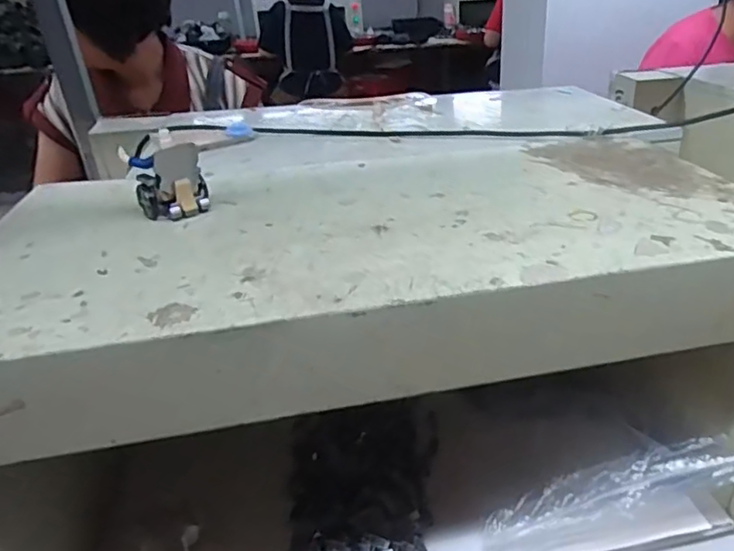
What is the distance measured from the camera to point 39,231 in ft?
1.50

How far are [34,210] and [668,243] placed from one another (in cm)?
47.9

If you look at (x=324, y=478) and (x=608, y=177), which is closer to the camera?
(x=608, y=177)

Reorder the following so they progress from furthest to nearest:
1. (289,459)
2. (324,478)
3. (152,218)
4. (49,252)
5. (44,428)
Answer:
1. (289,459)
2. (324,478)
3. (152,218)
4. (49,252)
5. (44,428)

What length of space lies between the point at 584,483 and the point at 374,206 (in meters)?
0.29

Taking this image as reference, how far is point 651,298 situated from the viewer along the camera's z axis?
351 millimetres

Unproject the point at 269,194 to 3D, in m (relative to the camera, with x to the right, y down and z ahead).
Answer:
(-0.081, -0.069, 0.511)

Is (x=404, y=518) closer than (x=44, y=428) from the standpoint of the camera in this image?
No

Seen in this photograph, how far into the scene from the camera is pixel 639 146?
0.56 meters

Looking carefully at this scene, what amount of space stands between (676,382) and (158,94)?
107.2 centimetres

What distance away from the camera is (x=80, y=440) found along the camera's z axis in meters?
0.34

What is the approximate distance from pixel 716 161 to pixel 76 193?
32.99 inches

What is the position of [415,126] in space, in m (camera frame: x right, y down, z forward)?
(0.062, -0.180, 0.707)

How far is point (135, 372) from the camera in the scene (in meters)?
0.34

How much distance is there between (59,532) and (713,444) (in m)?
0.53

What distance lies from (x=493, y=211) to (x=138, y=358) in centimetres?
25.9

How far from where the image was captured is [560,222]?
406 millimetres

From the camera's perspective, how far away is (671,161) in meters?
0.51

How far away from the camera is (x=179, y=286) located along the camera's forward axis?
1.199ft

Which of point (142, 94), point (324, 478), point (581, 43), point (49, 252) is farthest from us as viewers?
point (581, 43)

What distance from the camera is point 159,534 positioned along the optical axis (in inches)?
20.05

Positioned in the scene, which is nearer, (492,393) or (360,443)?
(360,443)

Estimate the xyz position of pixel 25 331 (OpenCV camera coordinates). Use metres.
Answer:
(-0.181, 0.030, 0.336)
